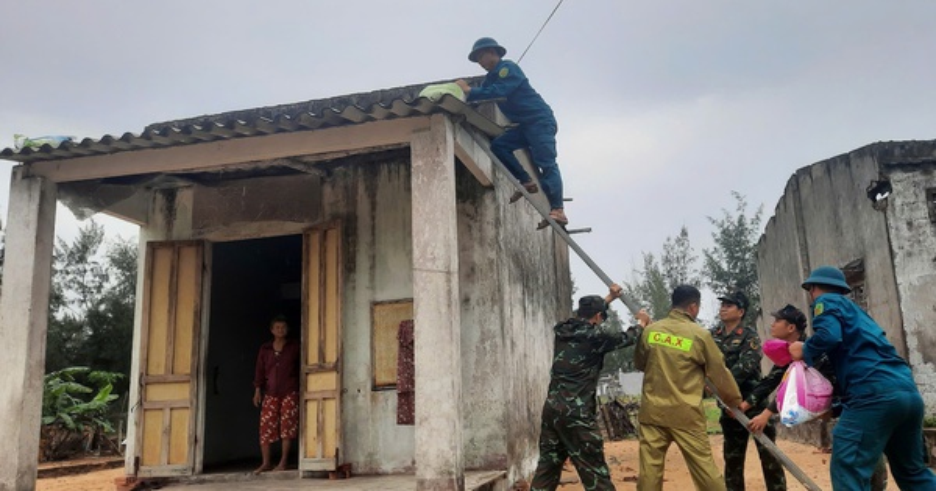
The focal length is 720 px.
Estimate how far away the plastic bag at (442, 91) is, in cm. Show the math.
Opposite edges: (418, 93), (466, 95)
Physical size ≈ 37.0 cm
Size in the image = sqrt((466 - 418)^2 + (95 - 93)^2) = 48 px
Depth = focal length * physical size / size in the image = 720 * 37.0 / 48 = 555.0 cm
